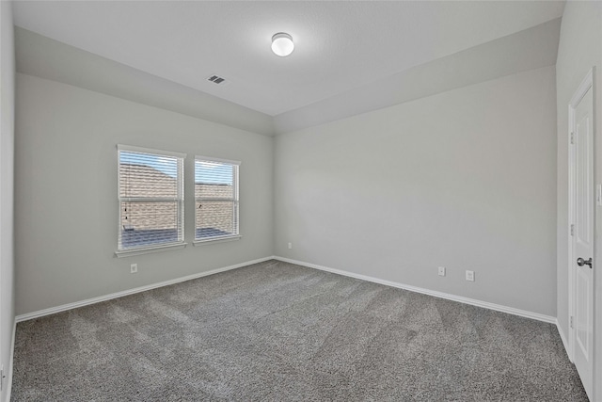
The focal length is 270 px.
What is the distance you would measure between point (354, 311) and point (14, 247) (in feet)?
12.1

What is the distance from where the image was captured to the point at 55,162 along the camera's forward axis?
3078 mm

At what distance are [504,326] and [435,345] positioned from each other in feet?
3.05

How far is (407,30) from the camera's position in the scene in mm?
2529

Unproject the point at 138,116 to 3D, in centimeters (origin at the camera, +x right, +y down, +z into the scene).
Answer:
(-226, -118, 373)

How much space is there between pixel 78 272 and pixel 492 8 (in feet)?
16.7

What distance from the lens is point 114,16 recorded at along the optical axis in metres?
2.33

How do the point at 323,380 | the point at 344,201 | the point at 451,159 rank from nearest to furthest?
the point at 323,380 < the point at 451,159 < the point at 344,201

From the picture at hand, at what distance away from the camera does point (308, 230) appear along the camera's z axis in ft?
16.8

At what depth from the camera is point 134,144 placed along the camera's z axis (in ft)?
12.2

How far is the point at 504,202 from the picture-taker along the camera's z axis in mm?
3094

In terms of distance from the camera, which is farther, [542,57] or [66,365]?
[542,57]

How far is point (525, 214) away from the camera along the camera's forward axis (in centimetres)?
297

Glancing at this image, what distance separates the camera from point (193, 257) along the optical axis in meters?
4.38

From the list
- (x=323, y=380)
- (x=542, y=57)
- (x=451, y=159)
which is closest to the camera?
(x=323, y=380)

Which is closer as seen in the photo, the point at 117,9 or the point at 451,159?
the point at 117,9

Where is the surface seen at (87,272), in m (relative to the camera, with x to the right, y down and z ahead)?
(-2.65, 0.88, 3.31)

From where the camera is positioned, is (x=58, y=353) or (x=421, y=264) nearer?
(x=58, y=353)

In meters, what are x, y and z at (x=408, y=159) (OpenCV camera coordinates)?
(1.55, -0.59, 3.85)

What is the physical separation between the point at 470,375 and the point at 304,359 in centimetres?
126

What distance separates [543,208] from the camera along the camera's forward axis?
288cm

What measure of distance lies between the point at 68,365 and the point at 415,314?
10.7 feet

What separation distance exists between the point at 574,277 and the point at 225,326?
310 cm
